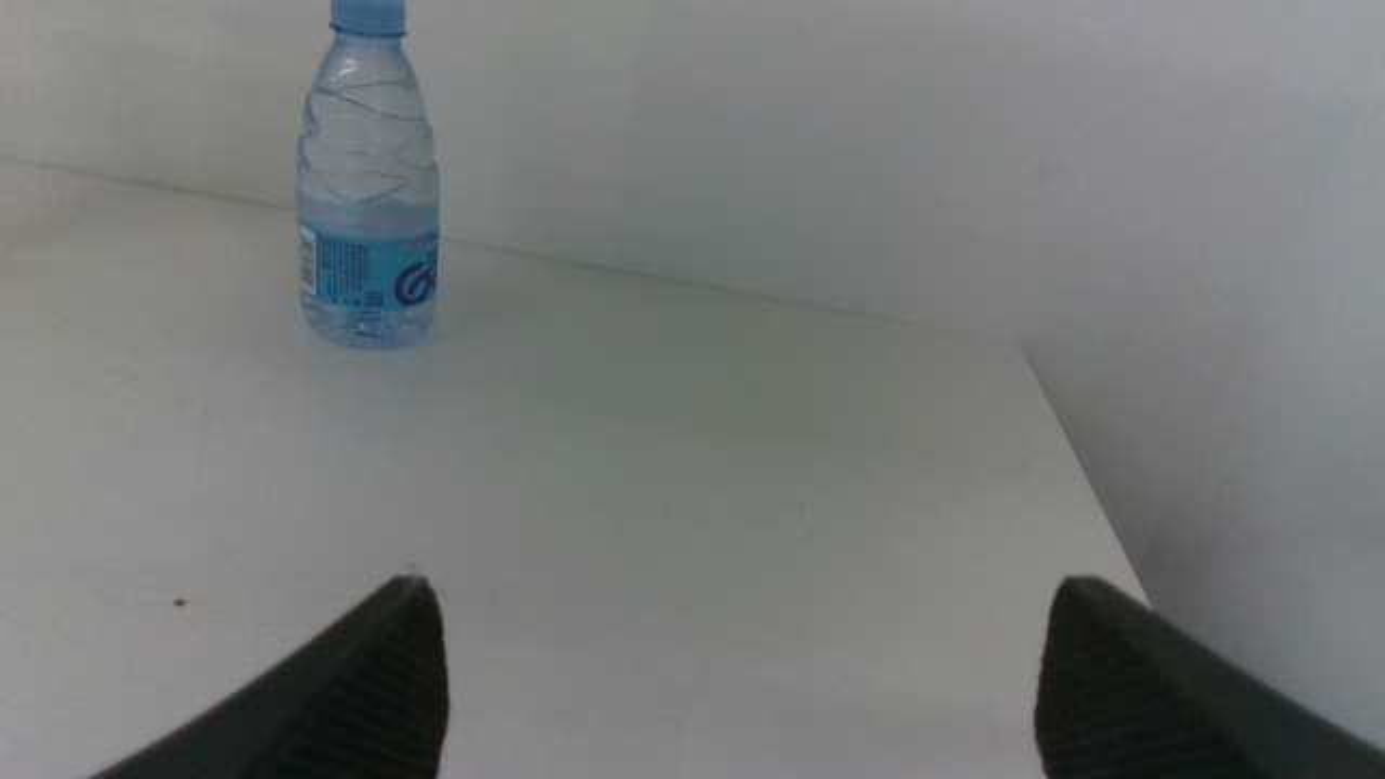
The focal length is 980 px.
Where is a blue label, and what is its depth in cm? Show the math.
Location: (358, 271)
Opposite edges: (363, 309), (369, 240)
Size in the image = sqrt((369 - 363)**2 + (309 - 240)**2) = 69 px
Real size ~ 3.6 cm
Depth = focal length * real size / size in the image = 980 * 3.6 / 69 = 51.1 cm
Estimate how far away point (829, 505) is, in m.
0.46
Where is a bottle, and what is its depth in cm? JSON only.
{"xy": [368, 169], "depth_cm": 45.8}
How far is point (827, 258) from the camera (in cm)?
64.4
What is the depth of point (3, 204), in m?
0.54
